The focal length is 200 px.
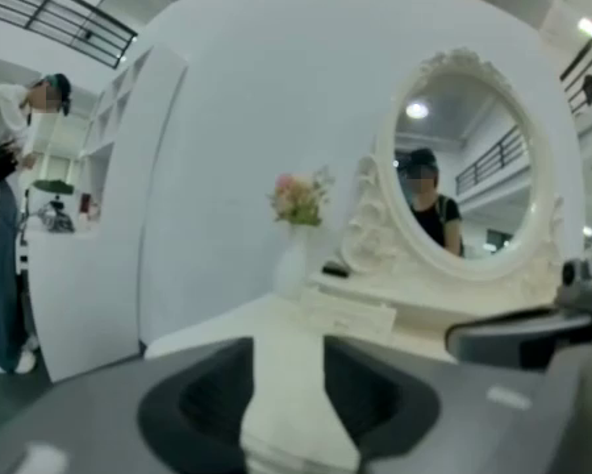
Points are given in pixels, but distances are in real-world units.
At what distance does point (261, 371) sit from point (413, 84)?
75.5 centimetres

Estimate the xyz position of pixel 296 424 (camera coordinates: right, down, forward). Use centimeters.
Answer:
(0.3, 17.9, 14.6)

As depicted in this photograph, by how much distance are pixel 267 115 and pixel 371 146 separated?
40.4 cm

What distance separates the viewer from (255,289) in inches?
25.63

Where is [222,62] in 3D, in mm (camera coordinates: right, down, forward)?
(-368, -909, 795)

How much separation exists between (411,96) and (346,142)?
239mm

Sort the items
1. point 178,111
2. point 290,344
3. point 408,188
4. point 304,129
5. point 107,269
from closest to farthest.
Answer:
point 290,344 → point 408,188 → point 304,129 → point 107,269 → point 178,111

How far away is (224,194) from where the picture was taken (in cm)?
72.0

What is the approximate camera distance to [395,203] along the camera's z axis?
462 mm

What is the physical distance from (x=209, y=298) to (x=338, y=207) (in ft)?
1.94

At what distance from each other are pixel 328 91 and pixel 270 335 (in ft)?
2.41

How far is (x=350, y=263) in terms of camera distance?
1.642 ft

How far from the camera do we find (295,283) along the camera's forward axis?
492 millimetres

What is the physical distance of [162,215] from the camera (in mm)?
863

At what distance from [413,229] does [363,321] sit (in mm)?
270

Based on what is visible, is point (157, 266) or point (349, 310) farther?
point (157, 266)

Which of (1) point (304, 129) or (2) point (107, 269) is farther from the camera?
(2) point (107, 269)

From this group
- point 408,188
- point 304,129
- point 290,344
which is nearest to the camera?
point 290,344

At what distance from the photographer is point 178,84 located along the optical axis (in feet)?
2.96

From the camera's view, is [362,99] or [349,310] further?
[362,99]

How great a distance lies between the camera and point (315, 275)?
1.421ft

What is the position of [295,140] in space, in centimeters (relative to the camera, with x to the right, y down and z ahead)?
(0.0, -32.2, 62.2)

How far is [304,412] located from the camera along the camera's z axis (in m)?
0.16
